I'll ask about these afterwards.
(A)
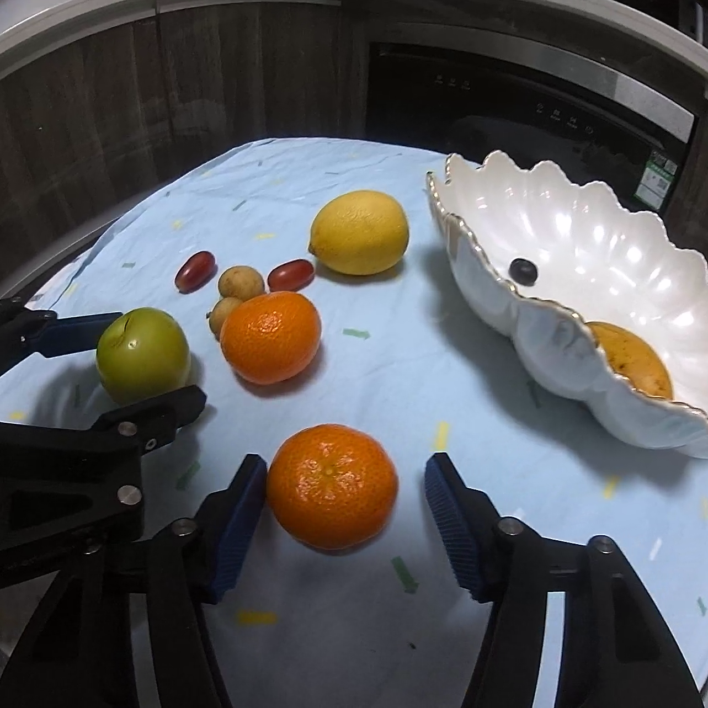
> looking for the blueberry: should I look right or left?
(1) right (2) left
(1)
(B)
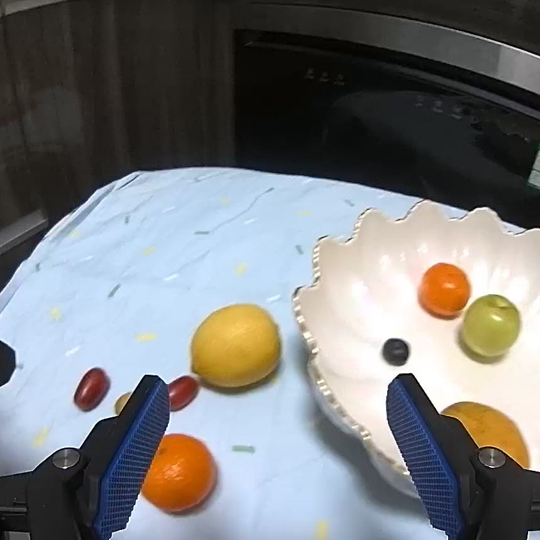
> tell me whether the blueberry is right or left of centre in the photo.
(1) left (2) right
(2)
